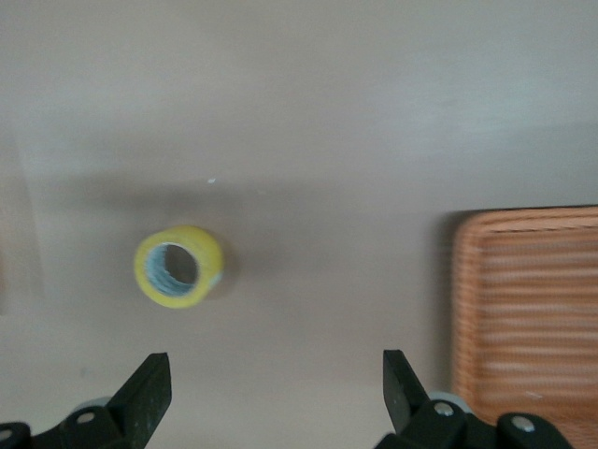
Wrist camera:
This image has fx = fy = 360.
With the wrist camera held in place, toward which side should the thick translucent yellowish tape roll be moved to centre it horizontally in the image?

Right

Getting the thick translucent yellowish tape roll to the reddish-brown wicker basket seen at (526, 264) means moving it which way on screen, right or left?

Right

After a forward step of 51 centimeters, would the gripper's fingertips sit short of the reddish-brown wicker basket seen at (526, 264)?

Nope

